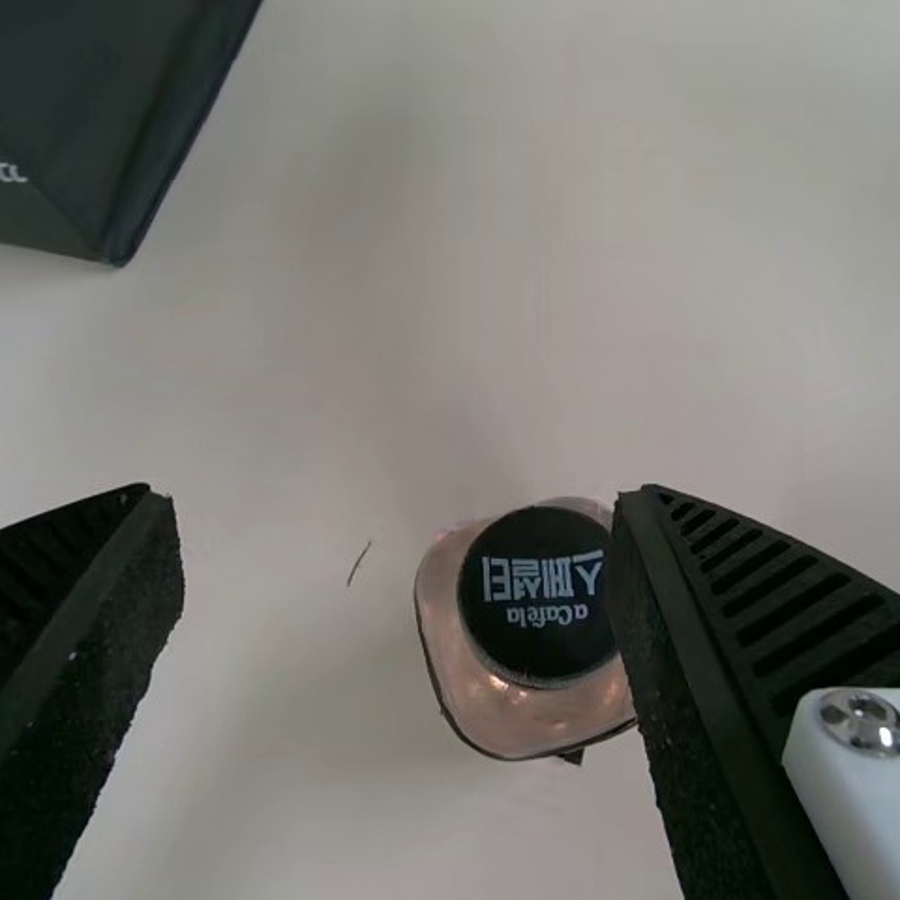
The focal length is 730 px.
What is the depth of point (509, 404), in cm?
35.4
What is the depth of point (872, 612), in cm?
8.6
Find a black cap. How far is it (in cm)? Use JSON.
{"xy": [533, 570], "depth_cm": 16.2}
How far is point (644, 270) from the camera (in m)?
0.373
